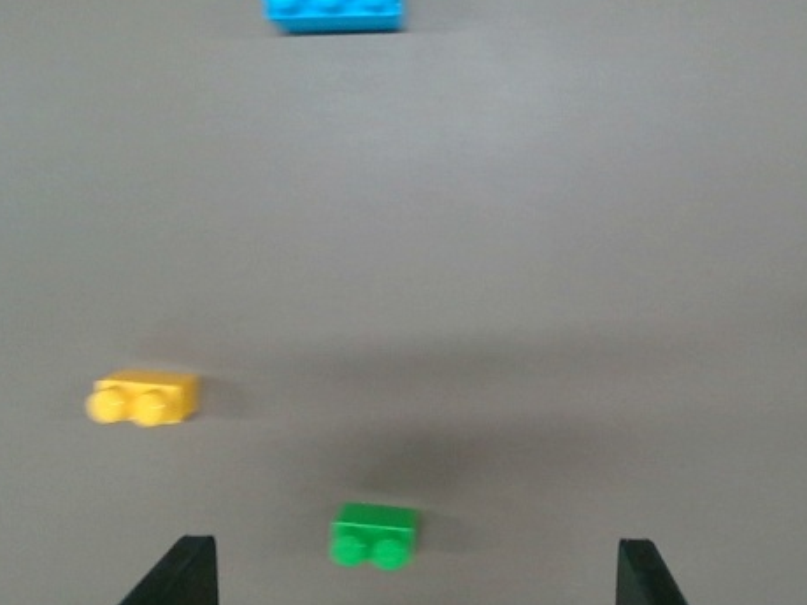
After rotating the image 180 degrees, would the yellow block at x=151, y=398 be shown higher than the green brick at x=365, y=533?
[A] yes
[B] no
[B] no

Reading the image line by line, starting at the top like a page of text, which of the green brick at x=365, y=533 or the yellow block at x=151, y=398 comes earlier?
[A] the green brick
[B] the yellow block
[B] the yellow block

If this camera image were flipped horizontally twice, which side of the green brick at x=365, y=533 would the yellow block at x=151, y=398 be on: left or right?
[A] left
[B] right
[A] left

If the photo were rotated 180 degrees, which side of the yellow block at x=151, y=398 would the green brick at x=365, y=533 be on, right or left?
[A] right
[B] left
[B] left

